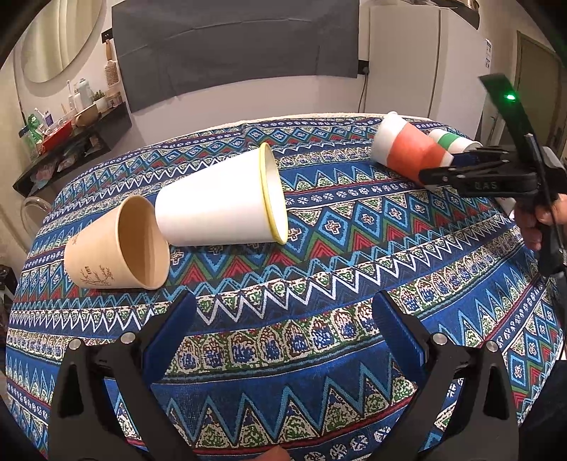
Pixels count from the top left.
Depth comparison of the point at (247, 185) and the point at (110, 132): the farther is the point at (110, 132).
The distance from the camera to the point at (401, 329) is 0.076 metres.
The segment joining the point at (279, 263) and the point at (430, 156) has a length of 0.197 metres.
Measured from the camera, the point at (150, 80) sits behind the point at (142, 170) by 0.378 metres.
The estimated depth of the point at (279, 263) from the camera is 0.164 metres.
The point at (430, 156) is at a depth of 0.191 metres.
